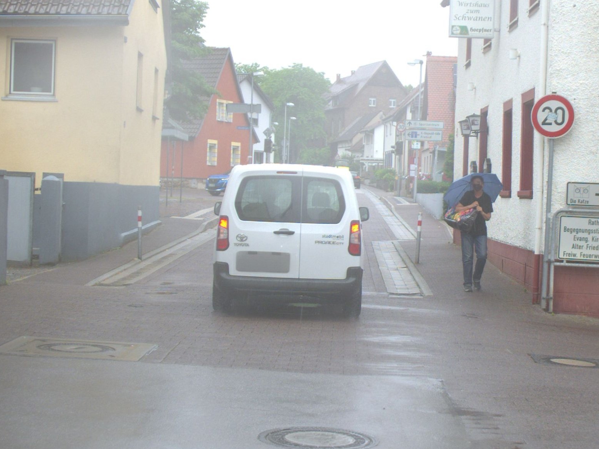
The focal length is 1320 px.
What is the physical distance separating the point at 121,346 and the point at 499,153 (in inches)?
540

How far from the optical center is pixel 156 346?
12.8 m

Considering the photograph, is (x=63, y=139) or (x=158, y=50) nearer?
(x=63, y=139)

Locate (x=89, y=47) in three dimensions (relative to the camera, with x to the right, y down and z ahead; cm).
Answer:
(-411, -344, 2593)

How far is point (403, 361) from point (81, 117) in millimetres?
14962

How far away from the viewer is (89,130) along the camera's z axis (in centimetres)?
2603

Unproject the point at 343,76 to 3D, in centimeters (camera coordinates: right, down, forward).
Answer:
(50, -167, 1496)

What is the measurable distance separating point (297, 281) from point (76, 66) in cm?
1230

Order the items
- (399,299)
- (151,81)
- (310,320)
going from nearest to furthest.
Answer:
1. (310,320)
2. (399,299)
3. (151,81)

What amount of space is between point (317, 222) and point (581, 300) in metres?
7.69

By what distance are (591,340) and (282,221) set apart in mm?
7716

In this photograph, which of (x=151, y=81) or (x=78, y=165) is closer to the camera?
(x=78, y=165)

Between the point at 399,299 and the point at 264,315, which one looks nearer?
the point at 264,315

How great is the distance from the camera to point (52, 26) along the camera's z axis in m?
25.6

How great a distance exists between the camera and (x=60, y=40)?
25981mm

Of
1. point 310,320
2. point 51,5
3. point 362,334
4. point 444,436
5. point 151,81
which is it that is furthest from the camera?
point 151,81

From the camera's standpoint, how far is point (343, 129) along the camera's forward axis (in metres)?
14.9

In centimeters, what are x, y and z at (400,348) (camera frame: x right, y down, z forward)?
(102, 124, 1338)

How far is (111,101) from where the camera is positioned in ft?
85.3

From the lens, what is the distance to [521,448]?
7517mm

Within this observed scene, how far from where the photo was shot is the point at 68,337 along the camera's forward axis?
1306 centimetres

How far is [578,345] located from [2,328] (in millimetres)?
7199

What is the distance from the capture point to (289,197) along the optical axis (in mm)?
15009
